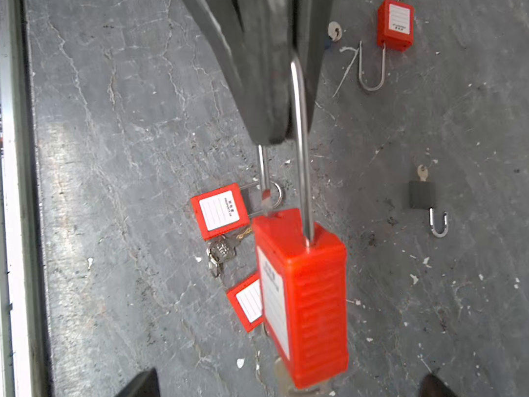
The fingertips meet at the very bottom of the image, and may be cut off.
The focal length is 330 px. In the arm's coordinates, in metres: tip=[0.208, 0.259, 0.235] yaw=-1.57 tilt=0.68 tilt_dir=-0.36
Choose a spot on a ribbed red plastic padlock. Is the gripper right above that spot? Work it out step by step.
Ribbed red plastic padlock: at (307, 298)
Spot straight below the gripper: (219, 299)
Error right in the picture: about 0.007 m
Error up in the picture: about 0.023 m
Picture right, in the arm's axes = (cos(yaw), sin(yaw)) = (cos(-1.57), sin(-1.57)) = (0.001, -1.000)
Picture up, in the arm's axes = (-sin(yaw), cos(yaw)) = (1.000, 0.001)
Move = error right * picture right + error up * picture up = 0.007 * (0.001, -1.000) + 0.023 * (1.000, 0.001) = (0.023, -0.007) m
Goal = tip + move = (0.208, 0.259) + (0.023, -0.007) = (0.231, 0.252) m
Length of the move = sqrt(0.023^2 + (-0.007)^2) = 0.024 m
Lined up (within 0.02 m)? 0.024 >= 0.02, so no
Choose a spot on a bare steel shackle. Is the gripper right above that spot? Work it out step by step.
Bare steel shackle: at (300, 136)
Spot straight below the gripper: (219, 299)
Error right in the picture: about 0.000 m
Error up in the picture: about 0.065 m
Picture right, in the arm's axes = (cos(yaw), sin(yaw)) = (cos(-1.57), sin(-1.57)) = (0.001, -1.000)
Picture up, in the arm's axes = (-sin(yaw), cos(yaw)) = (1.000, 0.001)
Move = error right * picture right + error up * picture up = 0.000 * (0.001, -1.000) + 0.065 * (1.000, 0.001) = (0.065, 0.000) m
Goal = tip + move = (0.208, 0.259) + (0.065, 0.000) = (0.273, 0.259) m
Length of the move = sqrt(0.065^2 + 0.000^2) = 0.065 m
Lined up (within 0.02 m)? 0.065 >= 0.02, so no
